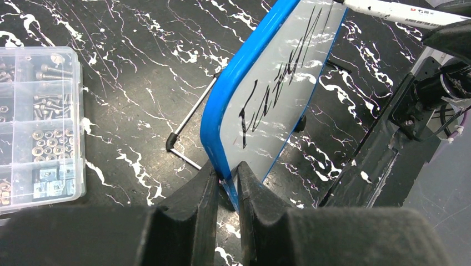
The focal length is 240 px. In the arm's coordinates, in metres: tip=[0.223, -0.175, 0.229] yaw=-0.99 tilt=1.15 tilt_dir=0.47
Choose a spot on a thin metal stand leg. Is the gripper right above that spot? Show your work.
Thin metal stand leg: at (194, 109)
Going straight down, the gripper lands at: (227, 163)
Error right in the image ≈ -0.004 m
Error up in the image ≈ 0.115 m
Image right, in the arm's axes = (cos(yaw), sin(yaw)) = (cos(-0.99), sin(-0.99)) = (0.549, -0.836)
Image up, in the arm's axes = (-sin(yaw), cos(yaw)) = (0.836, 0.549)
Move = error right × image right + error up × image up = -0.004 × (0.549, -0.836) + 0.115 × (0.836, 0.549) = (0.094, 0.066) m
Goal = tip + move = (0.223, -0.175) + (0.094, 0.066) = (0.317, -0.109) m
Length of the move = √(0.094² + 0.066²) = 0.115 m
Lined up (within 0.02 m)? 0.115 ≥ 0.02, so no
